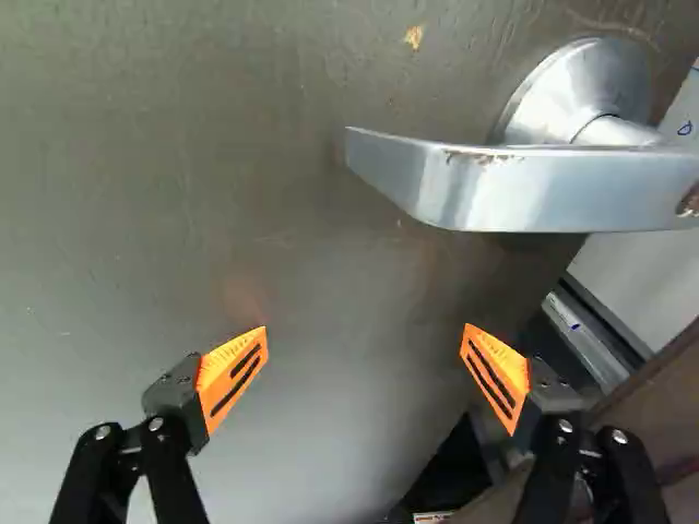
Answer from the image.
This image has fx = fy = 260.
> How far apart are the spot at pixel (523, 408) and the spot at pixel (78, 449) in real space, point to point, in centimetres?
17.9 cm
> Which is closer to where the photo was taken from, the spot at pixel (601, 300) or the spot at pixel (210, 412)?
the spot at pixel (210, 412)
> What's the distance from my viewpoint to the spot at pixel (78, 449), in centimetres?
9.1 cm
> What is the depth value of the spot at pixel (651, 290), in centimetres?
40.1 cm
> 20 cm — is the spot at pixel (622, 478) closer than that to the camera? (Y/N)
Y
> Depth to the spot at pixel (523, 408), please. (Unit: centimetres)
11.6 cm
